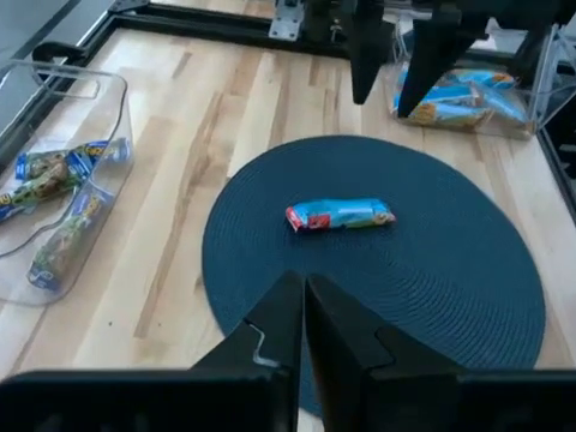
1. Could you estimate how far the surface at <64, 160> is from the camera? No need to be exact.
~0.45 m
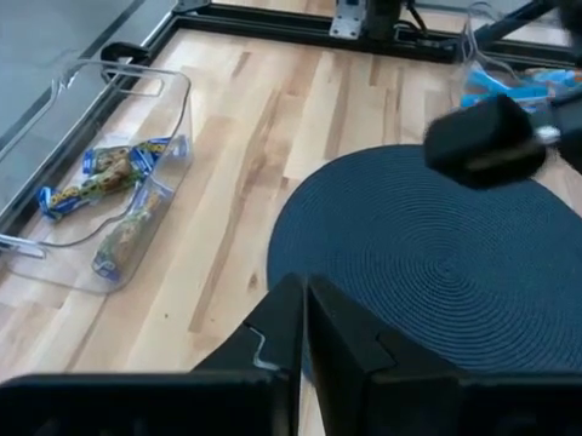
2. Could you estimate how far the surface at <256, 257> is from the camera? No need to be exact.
~0.42 m
